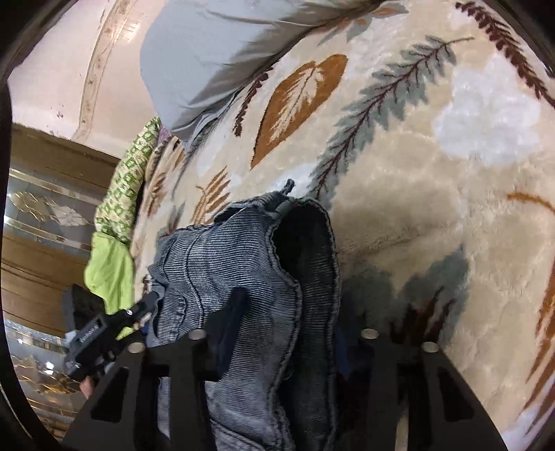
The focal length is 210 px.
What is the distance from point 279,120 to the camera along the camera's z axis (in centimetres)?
22.5

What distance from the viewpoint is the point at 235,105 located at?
33.3 centimetres

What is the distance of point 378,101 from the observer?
0.136 m

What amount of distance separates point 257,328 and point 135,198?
0.743 metres

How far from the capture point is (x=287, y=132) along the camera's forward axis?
0.207m

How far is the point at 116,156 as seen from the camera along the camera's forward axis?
871 mm

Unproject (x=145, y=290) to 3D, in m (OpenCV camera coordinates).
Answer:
(-0.305, 0.120, 0.401)

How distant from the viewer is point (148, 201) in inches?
21.65

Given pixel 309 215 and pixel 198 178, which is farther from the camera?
pixel 198 178

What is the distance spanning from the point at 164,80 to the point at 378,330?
21.53 inches

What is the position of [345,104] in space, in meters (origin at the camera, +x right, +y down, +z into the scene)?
(0.059, -0.120, 0.160)

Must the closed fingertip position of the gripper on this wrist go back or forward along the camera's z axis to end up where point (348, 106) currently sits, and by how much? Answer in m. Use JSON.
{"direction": "forward", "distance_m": 0.028}

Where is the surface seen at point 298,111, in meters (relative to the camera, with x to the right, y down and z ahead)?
(0.020, -0.138, 0.205)

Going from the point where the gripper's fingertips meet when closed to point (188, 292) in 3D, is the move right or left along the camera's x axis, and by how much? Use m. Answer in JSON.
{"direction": "left", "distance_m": 0.067}

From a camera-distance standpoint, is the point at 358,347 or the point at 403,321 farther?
the point at 403,321

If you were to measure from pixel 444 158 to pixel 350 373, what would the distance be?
0.125m

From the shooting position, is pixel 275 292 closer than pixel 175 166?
Yes

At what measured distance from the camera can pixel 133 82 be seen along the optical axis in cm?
55.8

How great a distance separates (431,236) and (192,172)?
0.394 m

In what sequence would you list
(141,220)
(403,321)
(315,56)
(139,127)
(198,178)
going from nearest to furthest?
1. (403,321)
2. (315,56)
3. (198,178)
4. (141,220)
5. (139,127)

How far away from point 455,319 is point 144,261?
0.579 metres

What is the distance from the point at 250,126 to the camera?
0.878 ft

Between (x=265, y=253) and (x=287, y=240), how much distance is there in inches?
0.80

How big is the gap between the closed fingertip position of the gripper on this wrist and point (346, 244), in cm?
5.1

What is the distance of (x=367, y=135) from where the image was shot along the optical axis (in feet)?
0.452

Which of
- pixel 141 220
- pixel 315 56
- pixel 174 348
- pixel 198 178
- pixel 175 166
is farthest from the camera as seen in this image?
pixel 141 220

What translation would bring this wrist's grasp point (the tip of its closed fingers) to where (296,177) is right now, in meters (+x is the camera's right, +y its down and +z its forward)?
(0.012, -0.088, 0.051)
